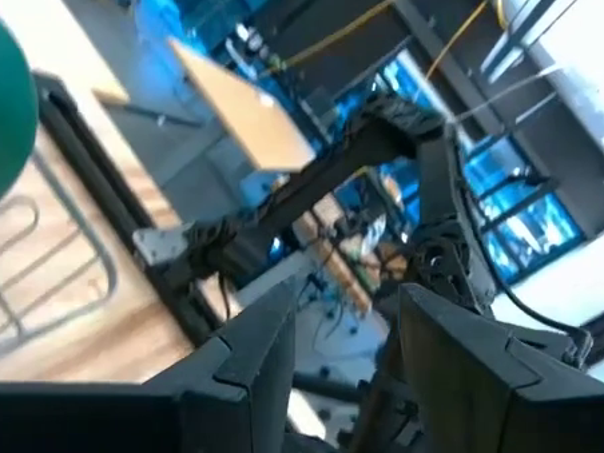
In three-dimensional space, how far apart are the spot at pixel x=130, y=289 and the spot at pixel x=294, y=94?
[A] 6.74 m
[B] 11.88 m
[C] 3.83 m
Answer:
C
In three-dimensional space, how far apart are the spot at pixel x=329, y=58 and the spot at pixel x=473, y=70?
[A] 2.26 m
[B] 3.81 m
[C] 1.34 m
Answer:
C
In three-dimensional space, how far apart are the spot at pixel x=536, y=142 and the spot at pixel x=100, y=318?
[A] 2.91 m
[B] 4.36 m
Answer:
B
From the camera, how far is the spot at pixel x=294, y=94?
[A] 12.91 m
[B] 22.79 m
[C] 7.32 m
[D] 4.15 m
Answer:
D
